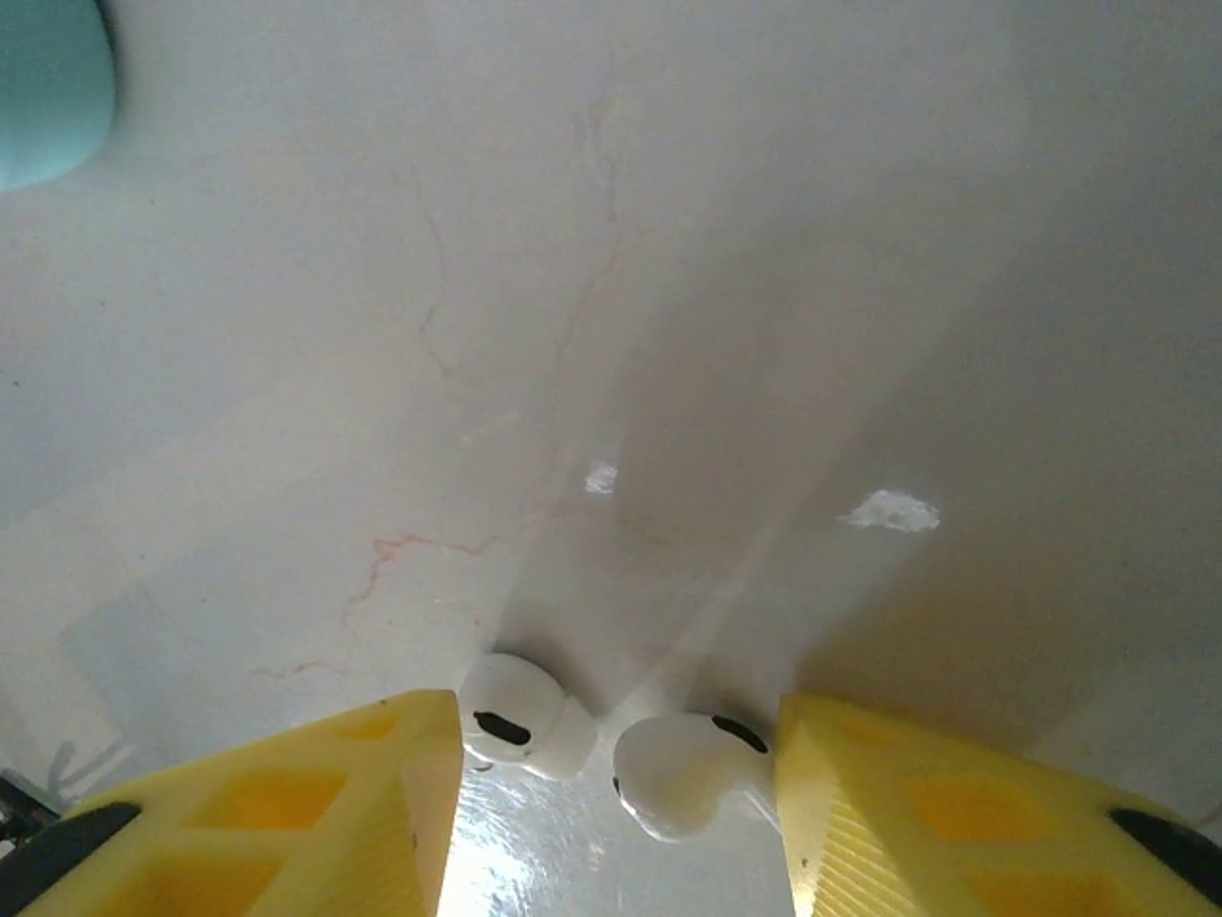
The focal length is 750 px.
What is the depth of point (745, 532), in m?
0.083
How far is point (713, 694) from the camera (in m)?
0.099
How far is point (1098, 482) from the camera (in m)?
0.062
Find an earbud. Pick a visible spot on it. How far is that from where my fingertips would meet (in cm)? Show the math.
Where the fingertips would meet: pixel (618, 727), depth ≈ 9.4 cm
Earbud: pixel (680, 763), depth ≈ 9.2 cm
Forward = object depth − fingertip depth = 9.2 − 9.4 = -0.2 cm
Right of the fingertips ≈ 0.8 cm
Down from the fingertips ≈ 0.4 cm
Total distance = √(forward² + right² + down²) = √((-0.2)² + 0.8² + 0.4²) = 0.9 cm
